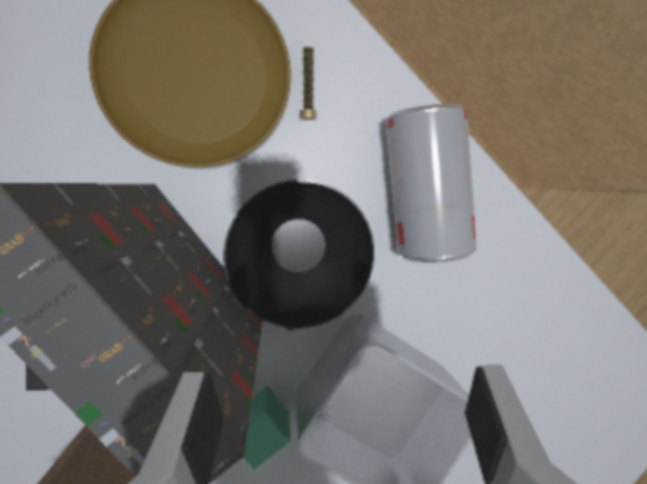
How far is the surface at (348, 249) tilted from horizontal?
46°
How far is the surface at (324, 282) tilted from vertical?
48°
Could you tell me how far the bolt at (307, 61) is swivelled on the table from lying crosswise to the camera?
90°
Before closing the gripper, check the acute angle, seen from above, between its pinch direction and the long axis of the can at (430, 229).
85°
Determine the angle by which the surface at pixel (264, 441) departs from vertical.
90°
